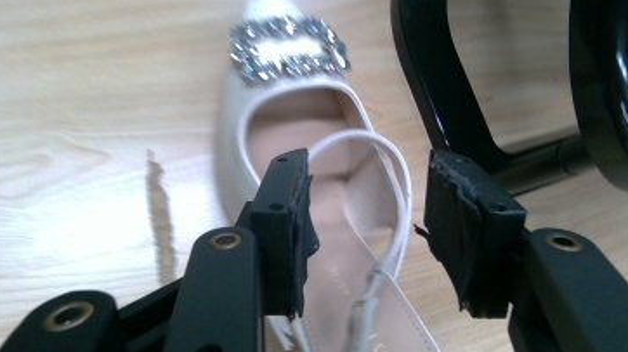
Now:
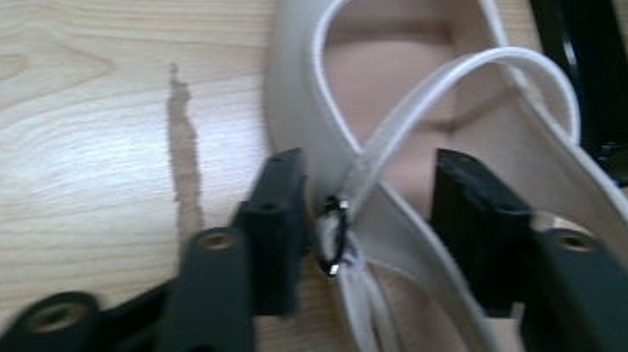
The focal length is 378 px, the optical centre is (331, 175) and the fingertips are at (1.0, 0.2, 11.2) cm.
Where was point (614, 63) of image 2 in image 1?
[472, 119]
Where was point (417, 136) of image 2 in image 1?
[326, 185]
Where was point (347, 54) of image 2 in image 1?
[270, 133]
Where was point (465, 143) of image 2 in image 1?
[355, 186]
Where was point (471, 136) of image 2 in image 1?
[357, 181]
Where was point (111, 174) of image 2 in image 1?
[109, 230]
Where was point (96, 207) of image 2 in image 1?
[98, 254]
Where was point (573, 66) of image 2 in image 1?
[440, 124]
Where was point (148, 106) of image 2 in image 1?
[133, 181]
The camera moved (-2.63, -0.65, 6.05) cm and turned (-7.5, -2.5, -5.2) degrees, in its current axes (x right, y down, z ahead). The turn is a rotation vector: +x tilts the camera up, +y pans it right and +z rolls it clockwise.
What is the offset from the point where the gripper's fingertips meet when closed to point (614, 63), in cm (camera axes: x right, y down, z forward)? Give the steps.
Match in image 1: (472, 119)
Lens distortion: small
With the camera's turn undone = (472, 119) rotated by (7.5, 2.5, 5.2) degrees = (502, 80)
Disparity in x = 502 − 614 = -112 px
Pixels from centre = 502 − 331 = 171 px
Depth = (focal length × move right − pixels from centre × move ahead) ÷ disparity = (378 × (-2.63) − 171 × 6.05) ÷ (-112) = (-994.14 − 1034.55) ÷ (-112) = -2028.69 ÷ (-112) = 18.1 cm
Right of the camera ≈ 13.8 cm
Down from the camera ≈ -5.4 cm
From the fingertips = (right, down, depth) − fingertips = (13.8, -5.4, 18.1) − (1.0, 0.2, 11.2) = (12.8, -5.6, 6.9) cm
Would closing now pinch that exact spot? no
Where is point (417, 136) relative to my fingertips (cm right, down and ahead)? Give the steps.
Match in image 1: (326, 185)
Lens distortion: small
With the camera's turn undone = (326, 185) rotated by (7.5, 2.5, 5.2) degrees = (344, 136)
Disparity in x = 344 − 417 = -73 px
Pixels from centre = 344 − 331 = 13 px
Depth = (focal length × move right − pixels from centre × move ahead) ÷ disparity = (378 × (-2.63) − 13 × 6.05) ÷ (-73) = (-994.14 − 78.65) ÷ (-73) = -1072.79 ÷ (-73) = 14.7 cm
Right of the camera = (x − centre x) × depth ÷ focal length = (417 − 331) × 14.7 ÷ 378 = 3.3 cm
Down from the camera = (y − centre y) × depth ÷ focal length = (136 − 175) × 14.7 ÷ 378 = -1.5 cm
From the fingertips = (right, down, depth) − fingertips = (3.3, -1.5, 14.7) − (1.0, 0.2, 11.2) = (2.3, -1.7, 3.5) cm
Would closing now pinch that exact spot? no
